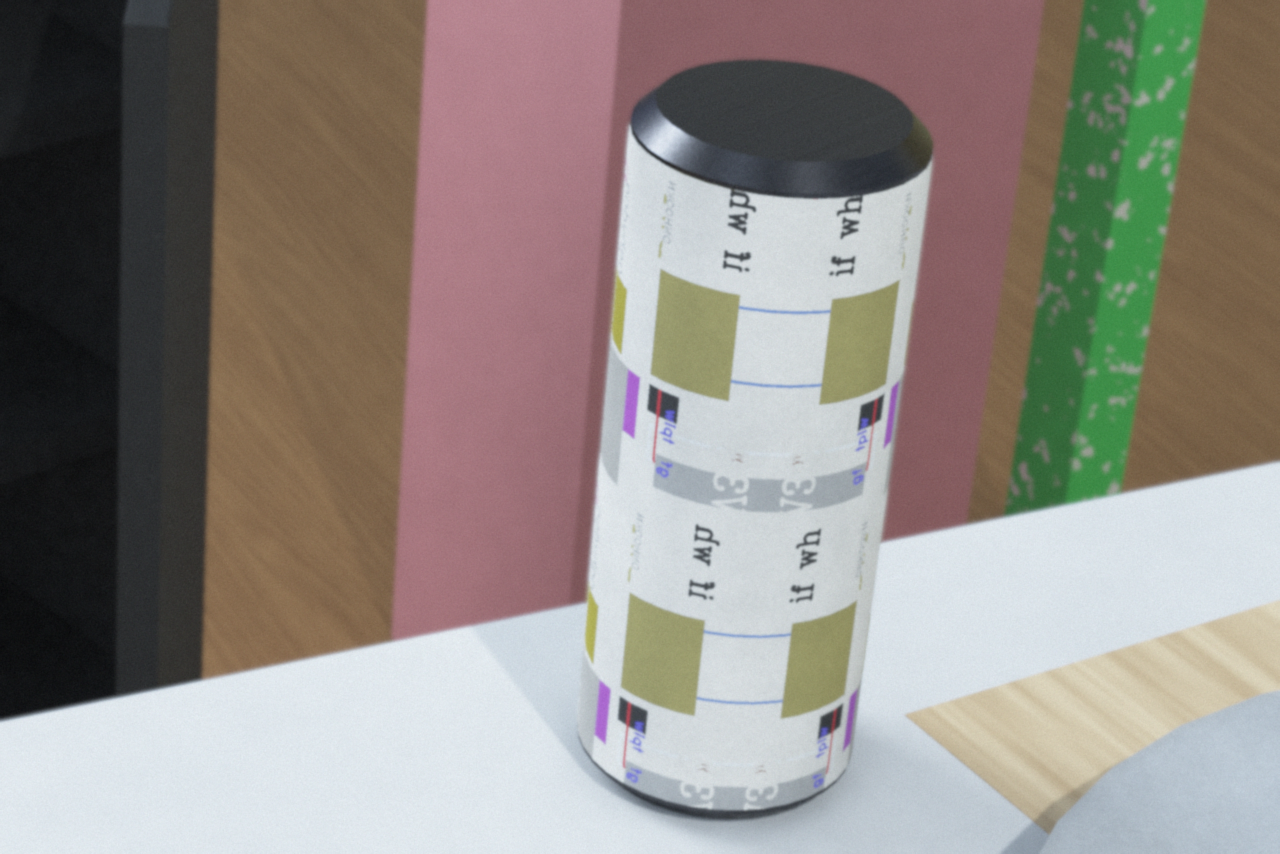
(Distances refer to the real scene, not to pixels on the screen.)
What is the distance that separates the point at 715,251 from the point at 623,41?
1185 millimetres

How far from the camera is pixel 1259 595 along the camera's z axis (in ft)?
2.338

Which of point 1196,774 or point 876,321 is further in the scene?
point 1196,774

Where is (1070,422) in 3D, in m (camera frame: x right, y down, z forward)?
(0.265, -0.003, 2.055)

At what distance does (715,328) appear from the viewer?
22.51 inches

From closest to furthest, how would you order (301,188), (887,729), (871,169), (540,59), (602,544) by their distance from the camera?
1. (871,169)
2. (602,544)
3. (887,729)
4. (540,59)
5. (301,188)

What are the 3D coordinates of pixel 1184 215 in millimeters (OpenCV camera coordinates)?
(465, -181, 2853)

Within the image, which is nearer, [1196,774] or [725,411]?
[725,411]

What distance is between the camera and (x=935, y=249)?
1.906 meters

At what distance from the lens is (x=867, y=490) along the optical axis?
59.7 centimetres

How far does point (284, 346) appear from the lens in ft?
8.199

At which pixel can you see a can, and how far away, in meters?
[748,431], 0.579 meters

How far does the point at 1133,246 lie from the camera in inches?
78.77

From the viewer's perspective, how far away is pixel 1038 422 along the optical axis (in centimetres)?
208.6

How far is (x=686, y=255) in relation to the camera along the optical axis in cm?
56.9

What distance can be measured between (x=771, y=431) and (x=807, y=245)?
0.036 meters

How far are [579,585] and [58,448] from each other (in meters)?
0.535

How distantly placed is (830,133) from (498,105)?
1.317 metres
